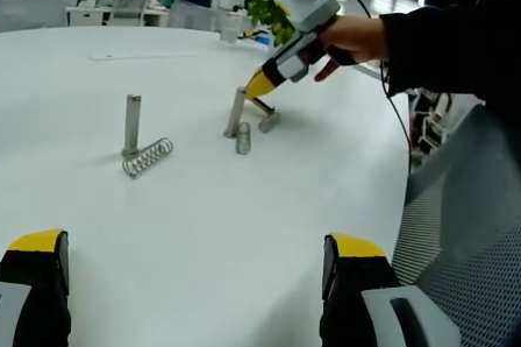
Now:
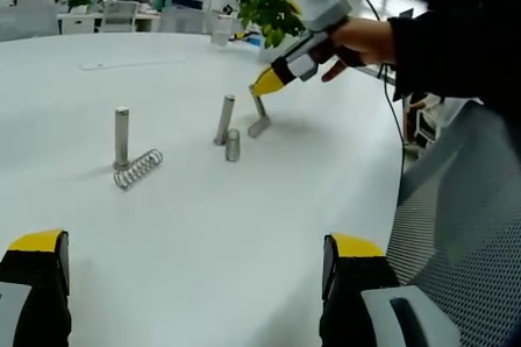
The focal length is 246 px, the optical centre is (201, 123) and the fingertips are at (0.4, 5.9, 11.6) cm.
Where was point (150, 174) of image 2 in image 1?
[160, 163]
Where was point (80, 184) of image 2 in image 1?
[87, 172]
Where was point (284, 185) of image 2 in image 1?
[293, 180]
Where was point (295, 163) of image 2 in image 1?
[304, 159]
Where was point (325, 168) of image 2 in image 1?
[331, 166]
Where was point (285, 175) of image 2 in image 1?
[294, 170]
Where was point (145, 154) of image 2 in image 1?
[155, 142]
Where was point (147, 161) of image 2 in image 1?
[156, 149]
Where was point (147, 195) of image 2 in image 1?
[155, 184]
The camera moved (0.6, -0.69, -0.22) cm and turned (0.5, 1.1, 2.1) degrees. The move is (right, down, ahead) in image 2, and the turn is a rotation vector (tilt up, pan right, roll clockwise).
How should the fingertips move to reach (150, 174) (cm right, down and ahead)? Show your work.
Match in image 1: (160, 163)
Lens distortion: small
Without the rotation = (160, 163) rotated by (-0.5, -1.1, -2.1) degrees = (157, 167)
Disparity in x = 157 − 150 = 7 px, too small to triangulate
Estimated depth ≈ 21.7 cm
Right of the camera ≈ -4.6 cm
Down from the camera ≈ 4.7 cm
From the fingertips = (right, down, depth) − fingertips = (-4.6, 4.7, 21.7) − (0.4, 5.9, 11.6) = (-5.0, -1.2, 10.1) cm
Between the fingers? no
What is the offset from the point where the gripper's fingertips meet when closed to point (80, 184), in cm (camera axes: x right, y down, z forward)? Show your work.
Match in image 1: (87, 172)
Lens distortion: too large to triangulate
Estimated depth ≈ 18.6 cm
Right of the camera ≈ -10.2 cm
Down from the camera ≈ 5.2 cm
From the fingertips = (right, down, depth) − fingertips = (-10.2, 5.2, 18.6) − (0.4, 5.9, 11.6) = (-10.6, -0.7, 7.0) cm
Between the fingers? no
